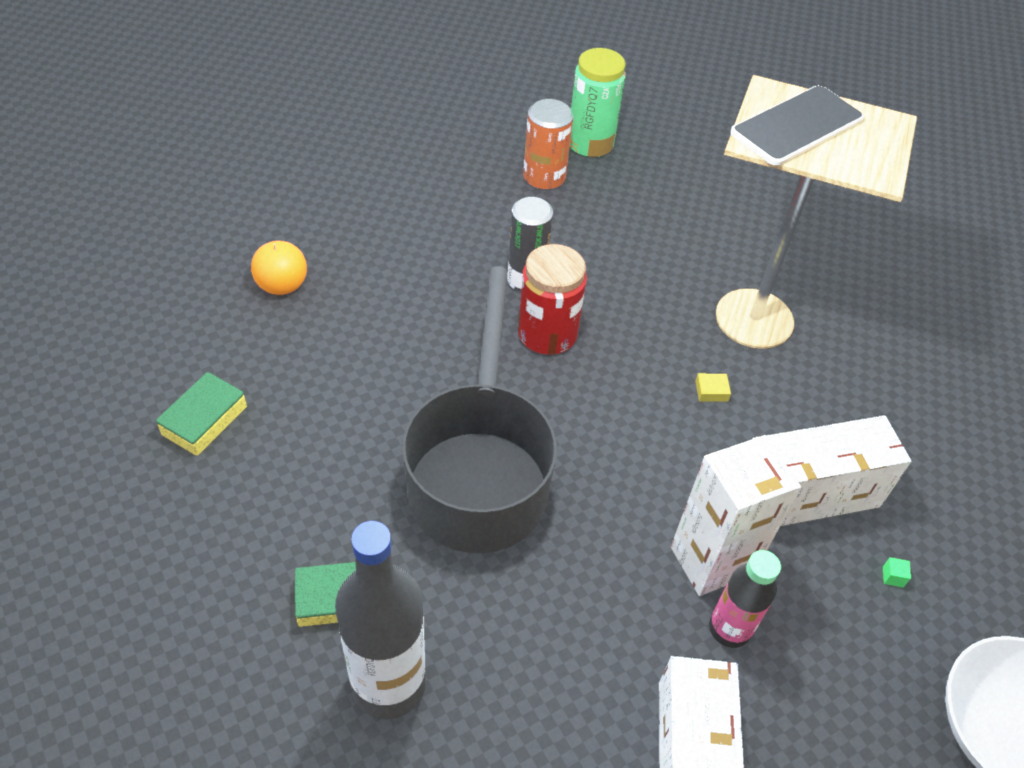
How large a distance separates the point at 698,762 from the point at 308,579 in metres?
0.436

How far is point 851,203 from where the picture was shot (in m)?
1.503

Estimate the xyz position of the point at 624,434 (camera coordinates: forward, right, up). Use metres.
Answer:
(1.207, 0.140, -0.063)

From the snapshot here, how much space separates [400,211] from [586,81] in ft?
1.099

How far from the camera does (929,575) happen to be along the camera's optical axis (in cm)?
110.8

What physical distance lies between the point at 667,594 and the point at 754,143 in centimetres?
50.4

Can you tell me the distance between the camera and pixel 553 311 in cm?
120.8

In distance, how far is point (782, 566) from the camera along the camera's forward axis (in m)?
1.105

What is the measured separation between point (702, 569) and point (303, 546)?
44.1 cm

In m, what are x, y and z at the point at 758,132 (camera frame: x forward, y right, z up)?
(1.072, 0.272, 0.278)

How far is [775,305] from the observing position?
134.7 centimetres

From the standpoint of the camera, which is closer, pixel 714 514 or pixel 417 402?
pixel 714 514

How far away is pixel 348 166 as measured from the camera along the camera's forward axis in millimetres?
1493

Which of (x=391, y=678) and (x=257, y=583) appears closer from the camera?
(x=391, y=678)

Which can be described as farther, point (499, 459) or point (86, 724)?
point (499, 459)

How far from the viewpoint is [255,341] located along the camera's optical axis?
1268mm

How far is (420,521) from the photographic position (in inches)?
43.23
